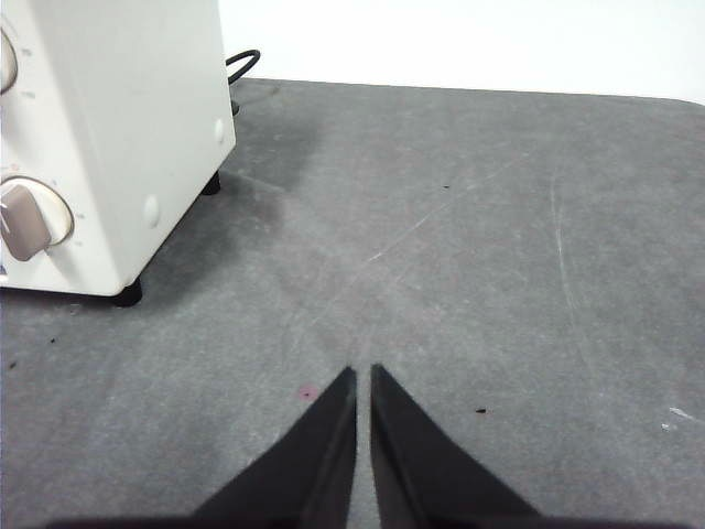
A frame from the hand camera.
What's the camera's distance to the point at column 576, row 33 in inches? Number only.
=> 23.9
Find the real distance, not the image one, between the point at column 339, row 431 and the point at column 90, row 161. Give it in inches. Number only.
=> 7.9
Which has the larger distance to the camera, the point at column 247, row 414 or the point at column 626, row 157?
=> point at column 626, row 157
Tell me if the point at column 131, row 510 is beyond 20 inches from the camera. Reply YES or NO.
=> NO
